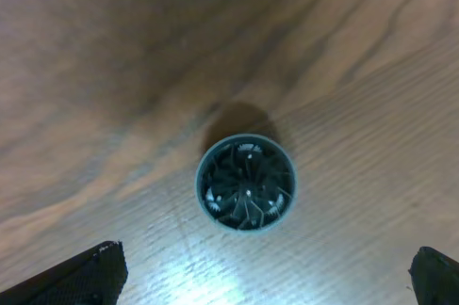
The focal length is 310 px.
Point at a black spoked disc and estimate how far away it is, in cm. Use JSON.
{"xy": [245, 174], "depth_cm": 14.9}
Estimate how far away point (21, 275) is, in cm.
16.5
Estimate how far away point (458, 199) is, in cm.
19.0
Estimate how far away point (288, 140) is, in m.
0.174
